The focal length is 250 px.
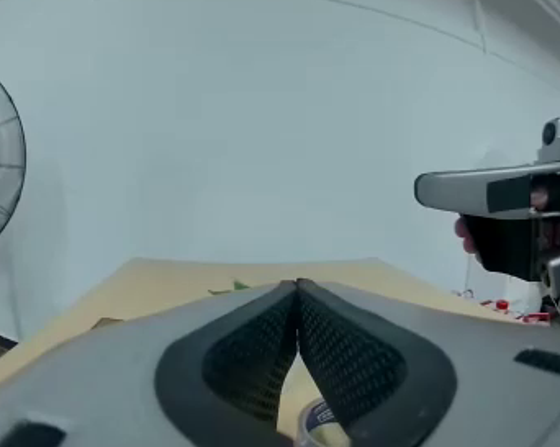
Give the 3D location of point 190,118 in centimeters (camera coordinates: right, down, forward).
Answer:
(-38.9, -43.4, 95.6)

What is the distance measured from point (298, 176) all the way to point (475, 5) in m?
2.093

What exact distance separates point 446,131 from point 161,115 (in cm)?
151.1

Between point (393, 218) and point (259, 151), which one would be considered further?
point (393, 218)

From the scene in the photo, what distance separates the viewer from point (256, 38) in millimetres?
949

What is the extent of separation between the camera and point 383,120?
3.655 feet

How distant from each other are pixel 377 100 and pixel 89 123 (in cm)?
139.5

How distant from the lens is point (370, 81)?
107.9cm

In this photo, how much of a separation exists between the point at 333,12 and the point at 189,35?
78.6 cm

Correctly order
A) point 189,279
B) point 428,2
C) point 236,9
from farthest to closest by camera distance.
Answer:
1. point 428,2
2. point 236,9
3. point 189,279

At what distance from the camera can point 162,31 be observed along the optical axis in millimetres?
865

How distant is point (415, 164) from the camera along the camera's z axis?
117.1 cm

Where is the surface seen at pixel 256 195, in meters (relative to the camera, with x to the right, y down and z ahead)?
(-0.101, -0.116, 1.049)

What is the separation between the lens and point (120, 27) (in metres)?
0.821

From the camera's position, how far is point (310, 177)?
3.541 feet

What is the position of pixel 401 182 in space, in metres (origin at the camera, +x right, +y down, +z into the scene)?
(0.617, -0.186, 1.163)

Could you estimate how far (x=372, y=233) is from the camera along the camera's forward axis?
116.0 centimetres

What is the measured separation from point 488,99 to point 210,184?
6.129 feet

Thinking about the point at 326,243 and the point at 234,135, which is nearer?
the point at 234,135

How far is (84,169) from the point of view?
905 millimetres

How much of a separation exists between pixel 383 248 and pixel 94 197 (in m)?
1.341

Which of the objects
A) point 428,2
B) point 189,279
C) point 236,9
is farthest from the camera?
point 428,2
